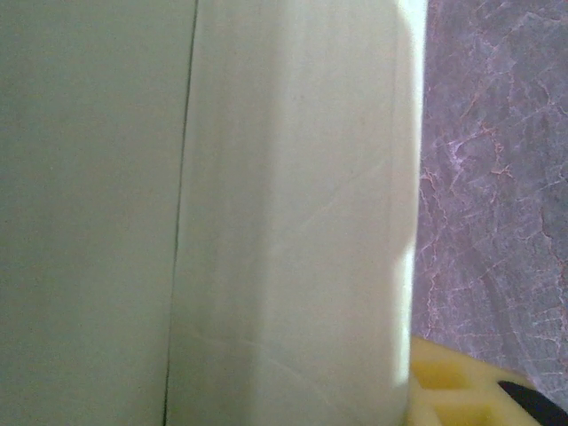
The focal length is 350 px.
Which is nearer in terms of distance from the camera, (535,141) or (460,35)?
(535,141)

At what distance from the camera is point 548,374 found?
0.15m

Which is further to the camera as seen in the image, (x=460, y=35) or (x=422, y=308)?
(x=460, y=35)

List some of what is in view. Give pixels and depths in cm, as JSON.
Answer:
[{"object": "box", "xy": [293, 223], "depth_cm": 5.1}]

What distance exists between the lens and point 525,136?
0.642 ft

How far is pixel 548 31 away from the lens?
0.667 feet

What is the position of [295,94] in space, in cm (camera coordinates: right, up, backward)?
(0.2, 1.7, -5.1)

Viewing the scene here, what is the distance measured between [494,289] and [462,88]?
14.4 centimetres

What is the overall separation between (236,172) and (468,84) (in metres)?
0.25

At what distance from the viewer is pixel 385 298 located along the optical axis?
0.170 ft

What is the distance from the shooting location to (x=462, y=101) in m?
0.24

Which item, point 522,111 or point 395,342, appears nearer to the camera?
point 395,342

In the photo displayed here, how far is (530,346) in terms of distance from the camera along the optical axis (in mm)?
163

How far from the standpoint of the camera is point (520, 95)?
206 mm

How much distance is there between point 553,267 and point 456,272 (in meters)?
0.05

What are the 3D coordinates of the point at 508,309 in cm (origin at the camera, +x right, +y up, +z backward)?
(11.6, -4.9, -17.6)

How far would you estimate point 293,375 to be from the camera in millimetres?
51

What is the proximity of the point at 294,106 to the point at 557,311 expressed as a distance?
176 millimetres
